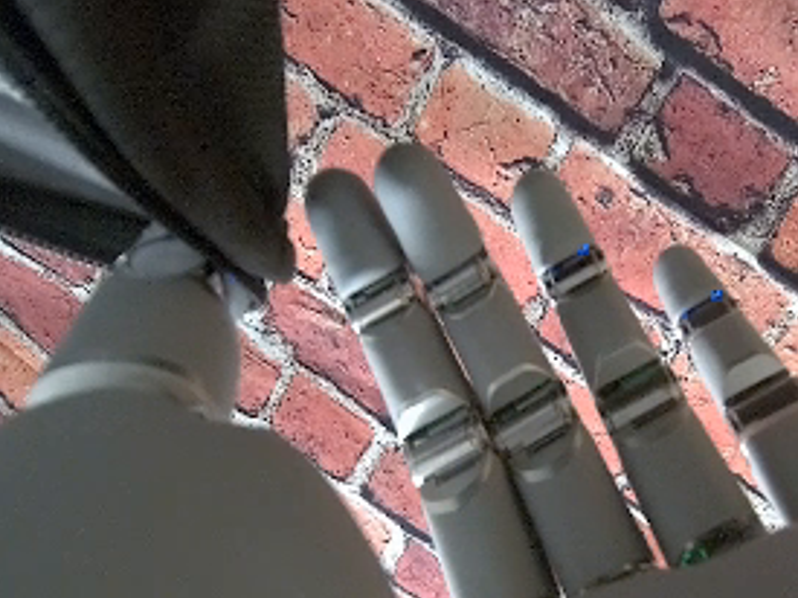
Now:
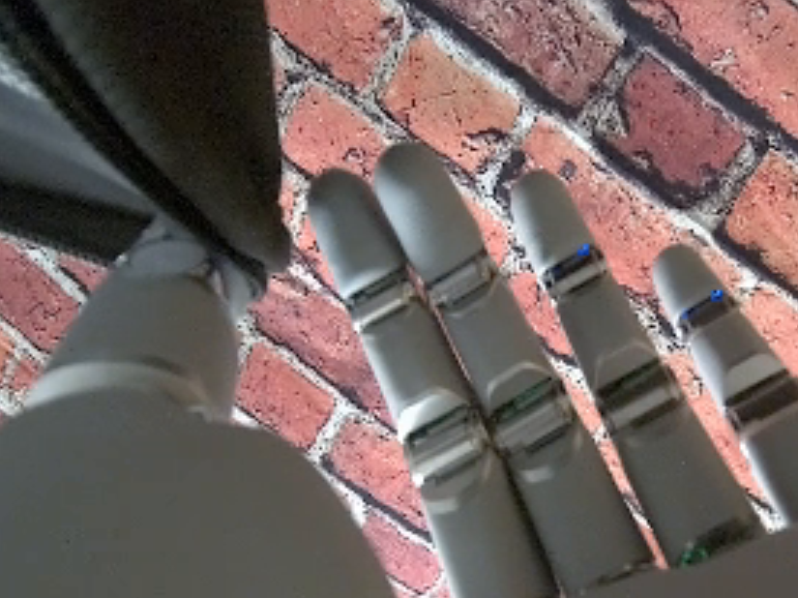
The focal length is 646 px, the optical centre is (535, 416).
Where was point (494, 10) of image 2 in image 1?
[527, 37]
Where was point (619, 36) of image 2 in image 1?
[656, 58]
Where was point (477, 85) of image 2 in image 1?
[510, 114]
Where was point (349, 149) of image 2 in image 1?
hidden
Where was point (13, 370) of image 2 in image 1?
hidden
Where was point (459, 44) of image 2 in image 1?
[492, 74]
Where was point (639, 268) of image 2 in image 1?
hidden
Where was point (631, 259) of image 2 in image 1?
hidden
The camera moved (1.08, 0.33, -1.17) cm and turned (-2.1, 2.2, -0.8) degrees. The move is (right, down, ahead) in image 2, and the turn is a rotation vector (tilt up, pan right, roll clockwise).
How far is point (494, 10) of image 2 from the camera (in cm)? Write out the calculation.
Same point in image 1: (527, 37)
Lens distortion: small, but non-square pixels can throw off triangulation
Estimated depth: about 41.9 cm
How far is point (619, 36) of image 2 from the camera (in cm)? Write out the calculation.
Same point in image 1: (656, 58)
Lens distortion: small, but non-square pixels can throw off triangulation
Estimated depth: about 41.6 cm
